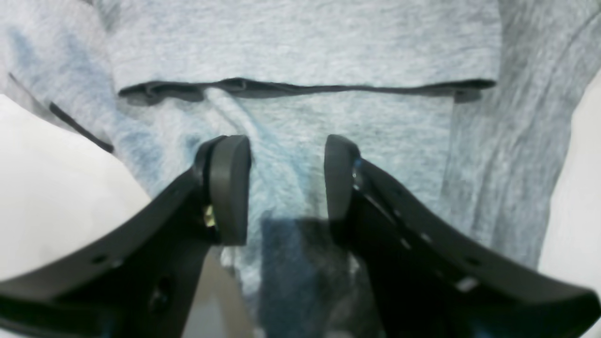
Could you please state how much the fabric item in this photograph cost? The price of the fabric item cannot be determined from the photograph.
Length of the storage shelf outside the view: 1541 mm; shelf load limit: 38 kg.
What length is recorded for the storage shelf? 1541 mm
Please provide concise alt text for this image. Two black gripper fingers are positioned over a crumpled, heathered grey-blue piece of fabric on a pale surface.
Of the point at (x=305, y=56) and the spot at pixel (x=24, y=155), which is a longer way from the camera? the spot at pixel (x=24, y=155)
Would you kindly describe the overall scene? A soft, mottled grey-blue cloth with several folds fills most of the view and lies on a whitish surface. Two dark gripper fingers extend from the lower edge of the image over the cloth. The picture is somewhat blurred.
